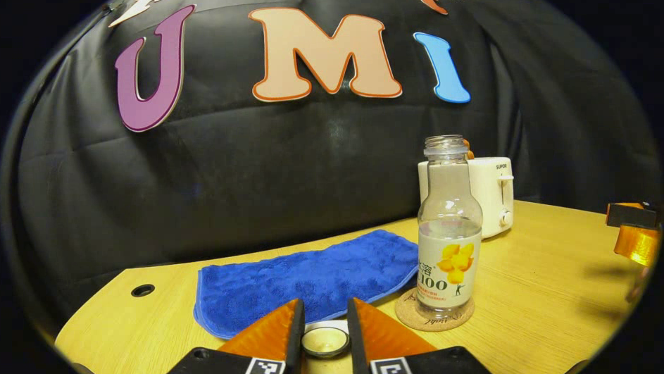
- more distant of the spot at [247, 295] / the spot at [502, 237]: spot at [502, 237]
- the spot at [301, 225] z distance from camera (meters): 0.472
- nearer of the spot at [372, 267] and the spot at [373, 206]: spot at [372, 267]
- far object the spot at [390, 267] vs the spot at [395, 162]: spot at [395, 162]
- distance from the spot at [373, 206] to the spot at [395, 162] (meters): 0.128
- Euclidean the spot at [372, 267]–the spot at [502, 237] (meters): 0.284
